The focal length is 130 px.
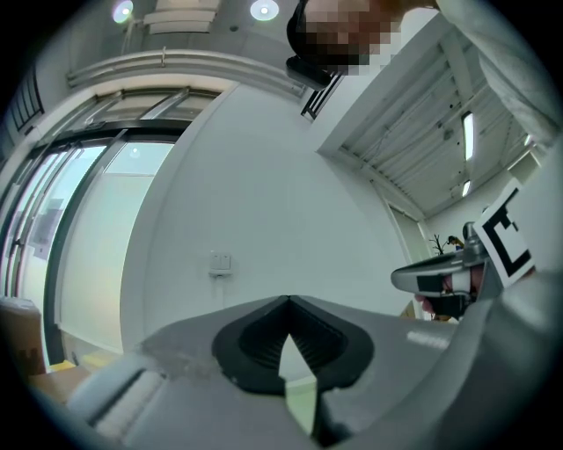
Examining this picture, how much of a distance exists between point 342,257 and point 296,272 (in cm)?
34.4

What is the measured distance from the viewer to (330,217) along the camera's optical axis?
0.879m

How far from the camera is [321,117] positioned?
1184 mm

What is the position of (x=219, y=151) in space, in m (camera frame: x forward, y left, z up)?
(0.714, 0.411, 0.482)

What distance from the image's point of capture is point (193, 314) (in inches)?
13.96

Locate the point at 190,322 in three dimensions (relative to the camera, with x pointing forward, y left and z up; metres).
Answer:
(0.055, 0.053, -0.053)

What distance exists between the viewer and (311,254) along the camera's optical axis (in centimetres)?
67.6

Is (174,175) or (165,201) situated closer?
(165,201)

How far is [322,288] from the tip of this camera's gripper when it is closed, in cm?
58.8

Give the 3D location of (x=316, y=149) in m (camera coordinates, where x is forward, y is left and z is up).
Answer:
(1.261, -0.331, 0.831)

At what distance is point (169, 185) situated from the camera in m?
0.484

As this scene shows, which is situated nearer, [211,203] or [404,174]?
[211,203]

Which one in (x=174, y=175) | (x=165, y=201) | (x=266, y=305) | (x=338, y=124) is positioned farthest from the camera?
(x=338, y=124)

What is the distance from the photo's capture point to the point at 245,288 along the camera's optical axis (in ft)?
1.557

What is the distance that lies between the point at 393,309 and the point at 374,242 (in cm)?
59.8

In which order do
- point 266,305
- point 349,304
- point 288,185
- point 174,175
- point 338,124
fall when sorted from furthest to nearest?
point 338,124 > point 288,185 > point 349,304 > point 174,175 > point 266,305

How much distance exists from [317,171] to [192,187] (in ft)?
3.110

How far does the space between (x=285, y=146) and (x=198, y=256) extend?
1086 millimetres

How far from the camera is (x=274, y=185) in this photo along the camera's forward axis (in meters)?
0.783

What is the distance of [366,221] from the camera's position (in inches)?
43.81

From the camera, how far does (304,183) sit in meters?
0.925

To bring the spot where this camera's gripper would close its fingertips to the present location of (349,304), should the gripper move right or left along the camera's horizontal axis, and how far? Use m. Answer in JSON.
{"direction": "right", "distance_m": 0.353}

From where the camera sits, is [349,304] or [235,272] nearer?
[235,272]

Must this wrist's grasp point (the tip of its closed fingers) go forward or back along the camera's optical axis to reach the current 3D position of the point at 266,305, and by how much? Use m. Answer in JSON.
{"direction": "back", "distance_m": 0.022}

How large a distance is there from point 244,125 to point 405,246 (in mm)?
2207

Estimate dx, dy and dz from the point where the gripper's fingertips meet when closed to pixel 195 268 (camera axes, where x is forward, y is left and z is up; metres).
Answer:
(0.315, 0.338, -0.096)

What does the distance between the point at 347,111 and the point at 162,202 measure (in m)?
1.486
